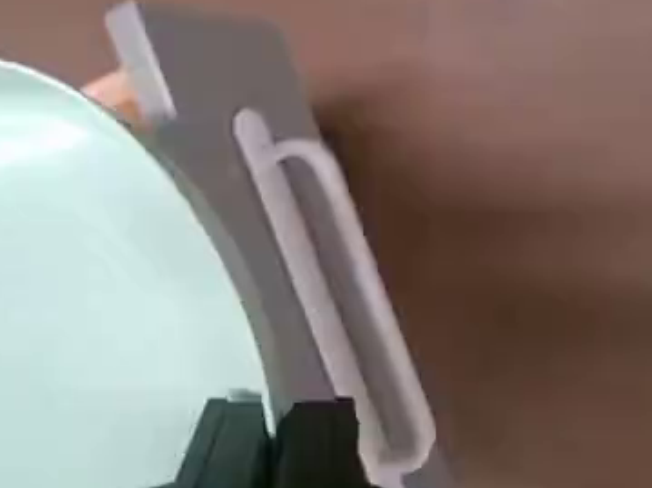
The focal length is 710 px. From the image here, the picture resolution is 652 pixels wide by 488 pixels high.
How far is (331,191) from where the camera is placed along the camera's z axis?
32.2 centimetres

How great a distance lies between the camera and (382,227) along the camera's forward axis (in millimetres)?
586

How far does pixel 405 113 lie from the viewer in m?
0.557

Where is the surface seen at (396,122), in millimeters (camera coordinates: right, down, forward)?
(57, -98, 561)

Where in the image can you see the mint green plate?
(11,316)

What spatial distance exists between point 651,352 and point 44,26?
60.7 centimetres

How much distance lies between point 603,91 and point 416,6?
153 mm

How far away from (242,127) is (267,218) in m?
0.044

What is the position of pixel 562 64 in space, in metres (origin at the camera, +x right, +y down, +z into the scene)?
(0.172, -0.131, 0.507)

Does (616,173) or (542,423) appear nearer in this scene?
(616,173)

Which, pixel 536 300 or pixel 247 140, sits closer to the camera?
pixel 247 140

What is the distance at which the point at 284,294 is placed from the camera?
321 mm

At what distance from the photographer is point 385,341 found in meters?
0.330

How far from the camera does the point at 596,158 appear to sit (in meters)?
0.514

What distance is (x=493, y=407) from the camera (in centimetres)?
58.7

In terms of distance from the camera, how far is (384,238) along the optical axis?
0.588 meters

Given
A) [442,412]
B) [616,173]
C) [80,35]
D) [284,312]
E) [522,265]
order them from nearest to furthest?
[284,312] → [616,173] → [522,265] → [442,412] → [80,35]

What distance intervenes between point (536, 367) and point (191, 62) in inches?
15.25
